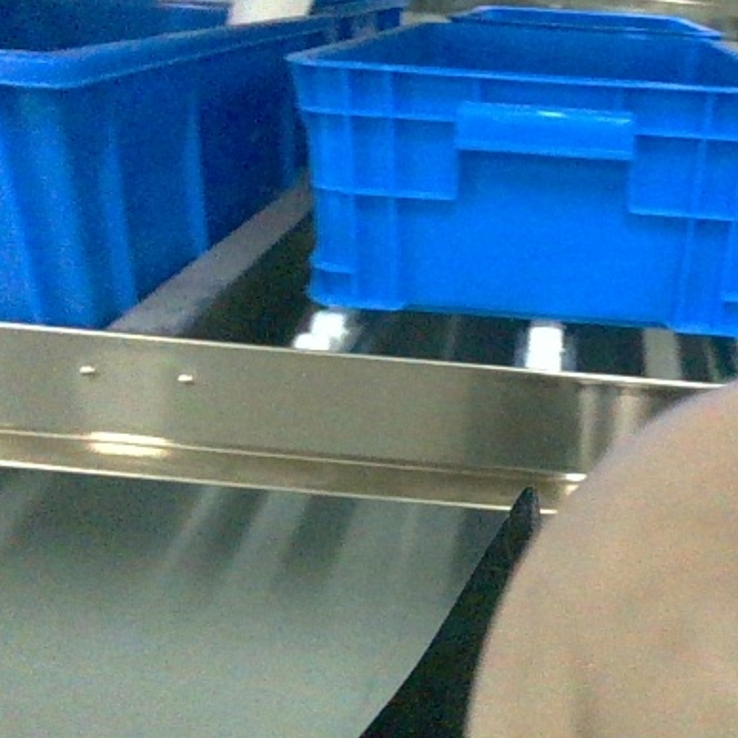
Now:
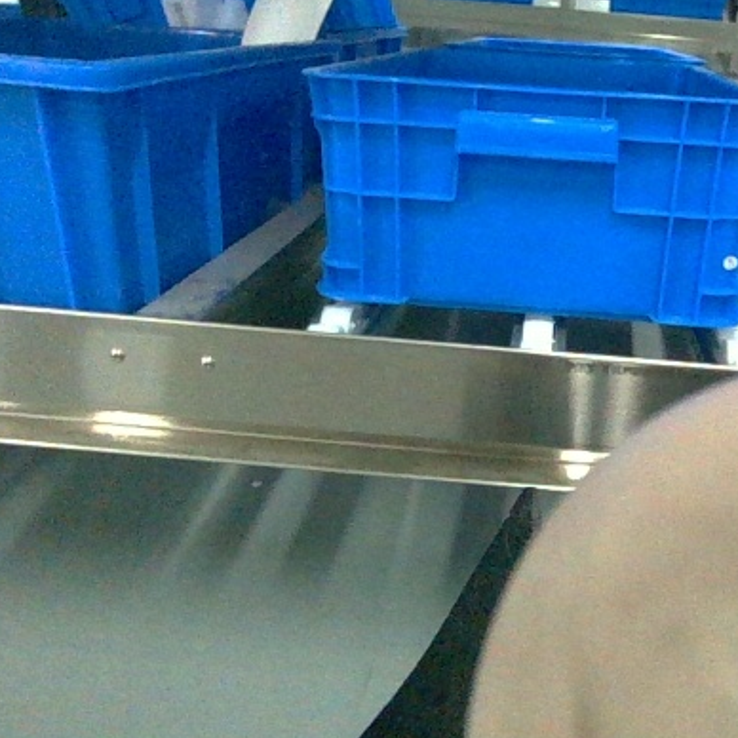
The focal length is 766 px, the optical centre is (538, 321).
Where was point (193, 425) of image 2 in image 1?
[173, 444]
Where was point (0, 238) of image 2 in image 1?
out of view
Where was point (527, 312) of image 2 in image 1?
[534, 319]
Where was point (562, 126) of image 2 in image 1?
[571, 120]
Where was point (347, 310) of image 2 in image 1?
[339, 317]
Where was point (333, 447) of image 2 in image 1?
[324, 471]
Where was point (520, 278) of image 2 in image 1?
[526, 283]
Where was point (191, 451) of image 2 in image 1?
[171, 472]
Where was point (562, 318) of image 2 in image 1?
[571, 325]
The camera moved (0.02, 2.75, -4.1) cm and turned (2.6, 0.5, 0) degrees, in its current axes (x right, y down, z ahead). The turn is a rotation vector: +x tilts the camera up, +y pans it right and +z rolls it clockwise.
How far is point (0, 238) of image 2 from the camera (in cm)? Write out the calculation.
Match in image 1: out of view, so can't triangulate
Estimated depth ≈ 46.5 cm
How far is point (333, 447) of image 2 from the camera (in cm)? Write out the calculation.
Match in image 1: (324, 471)
Lens distortion: small
With the camera's turn undone = (324, 471) rotated by (-2.6, -0.5, 0) degrees = (315, 508)
Parallax in y = 508 − 447 = 61 px
Pixels from centre = 508 − 321 = 187 px
Depth = (focal length × move down − pixels from centre × move ahead) ÷ parallax = (766 × 2.75 − 187 × (-4.1)) ÷ 61 = (2106.5 − (-766.7)) ÷ 61 = 2873.2 ÷ 61 = 47.1 cm
